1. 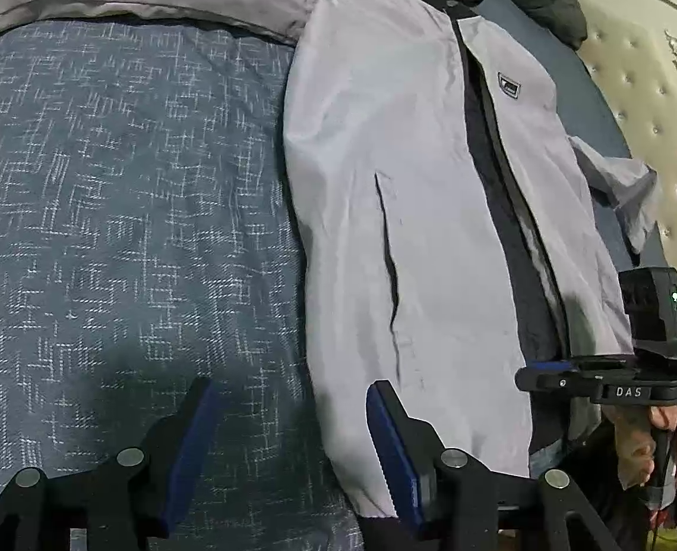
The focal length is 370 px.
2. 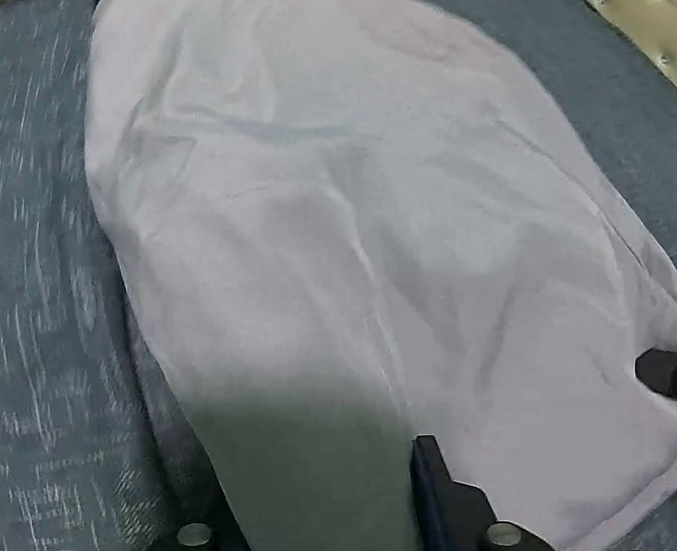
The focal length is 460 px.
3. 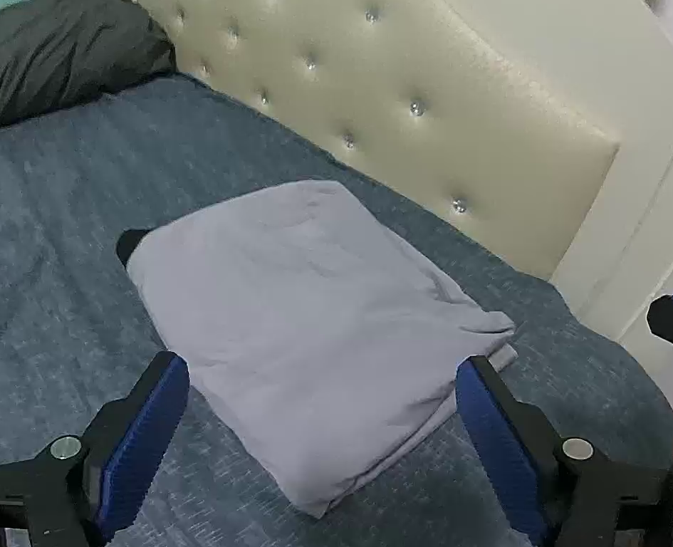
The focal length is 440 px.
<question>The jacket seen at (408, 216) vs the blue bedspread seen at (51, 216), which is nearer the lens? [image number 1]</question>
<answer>The blue bedspread.</answer>
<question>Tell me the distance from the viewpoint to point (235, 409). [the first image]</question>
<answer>6.4 in.</answer>
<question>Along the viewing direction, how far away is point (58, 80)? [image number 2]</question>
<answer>7.9 in.</answer>
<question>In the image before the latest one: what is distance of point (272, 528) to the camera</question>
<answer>3.0 in.</answer>
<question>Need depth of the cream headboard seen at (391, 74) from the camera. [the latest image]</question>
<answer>20.4 in.</answer>
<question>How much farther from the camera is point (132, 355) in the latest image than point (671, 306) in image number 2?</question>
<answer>9.5 in.</answer>
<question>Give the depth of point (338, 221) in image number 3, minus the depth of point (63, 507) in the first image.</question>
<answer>15.8 in.</answer>
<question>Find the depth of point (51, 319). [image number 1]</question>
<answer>5.1 in.</answer>
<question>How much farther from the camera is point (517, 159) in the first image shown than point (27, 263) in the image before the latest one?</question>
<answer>8.7 in.</answer>
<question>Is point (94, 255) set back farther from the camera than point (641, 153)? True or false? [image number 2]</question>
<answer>False.</answer>
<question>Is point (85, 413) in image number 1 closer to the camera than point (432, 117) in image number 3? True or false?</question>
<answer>True.</answer>
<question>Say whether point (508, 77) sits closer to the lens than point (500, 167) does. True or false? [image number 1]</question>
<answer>False.</answer>
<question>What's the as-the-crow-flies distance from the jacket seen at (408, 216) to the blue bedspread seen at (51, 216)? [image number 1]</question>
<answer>8.6 in.</answer>
